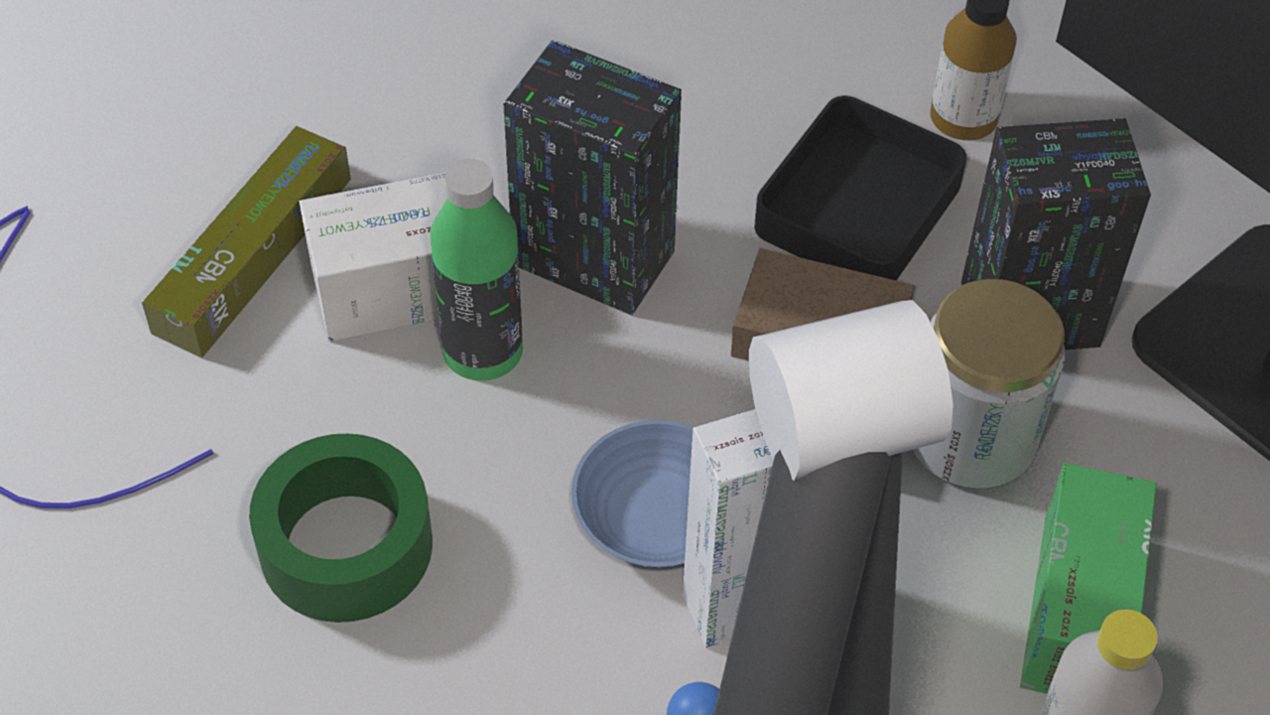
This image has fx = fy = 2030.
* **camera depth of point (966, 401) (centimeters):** 127
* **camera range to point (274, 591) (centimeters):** 129
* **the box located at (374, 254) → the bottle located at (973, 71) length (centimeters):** 46
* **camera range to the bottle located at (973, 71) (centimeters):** 147
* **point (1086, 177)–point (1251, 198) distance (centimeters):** 27
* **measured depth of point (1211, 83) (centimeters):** 132
